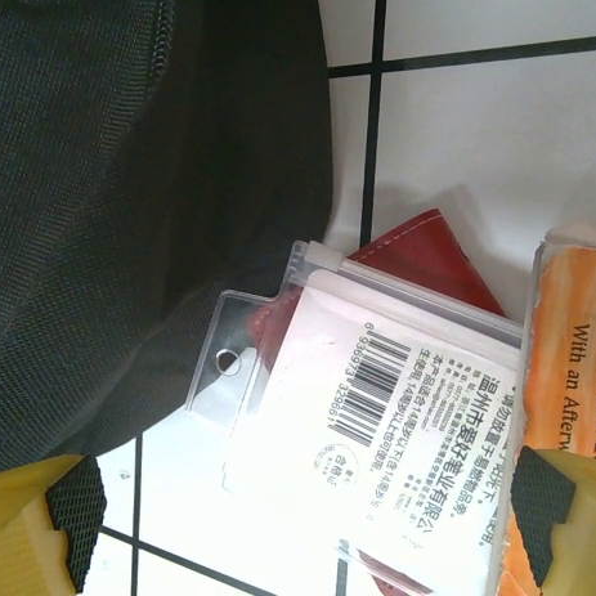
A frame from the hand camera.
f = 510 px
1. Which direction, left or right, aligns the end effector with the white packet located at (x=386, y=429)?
right
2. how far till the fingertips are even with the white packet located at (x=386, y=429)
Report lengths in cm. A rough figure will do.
Something like 5cm.
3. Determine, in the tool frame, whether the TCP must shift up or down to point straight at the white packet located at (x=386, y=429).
Go down.
